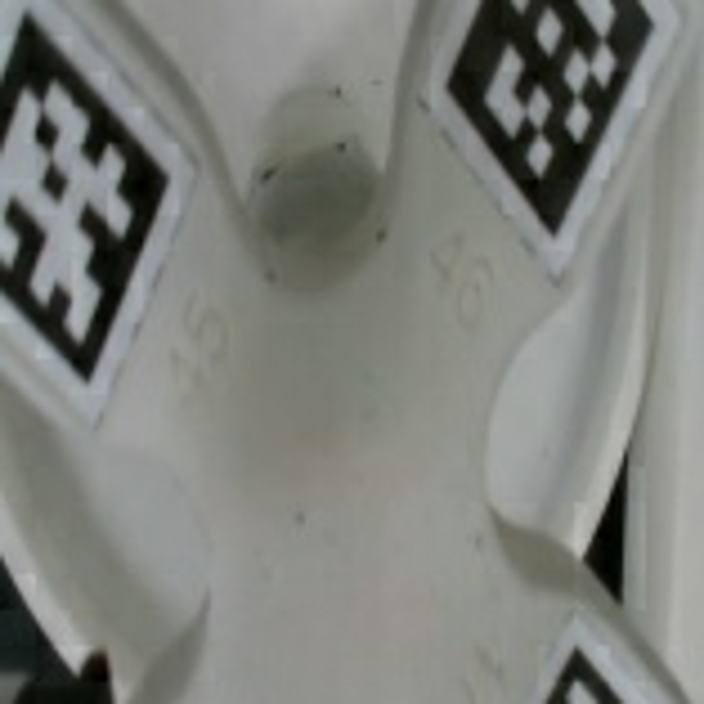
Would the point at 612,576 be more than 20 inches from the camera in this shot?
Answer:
no
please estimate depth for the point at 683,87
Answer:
around 7.7 inches
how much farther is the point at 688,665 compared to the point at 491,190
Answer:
around 5.0 inches
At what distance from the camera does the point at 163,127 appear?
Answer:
around 3.5 inches
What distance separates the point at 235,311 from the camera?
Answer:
around 3.7 inches
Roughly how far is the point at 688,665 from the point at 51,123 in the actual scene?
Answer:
around 8.2 inches
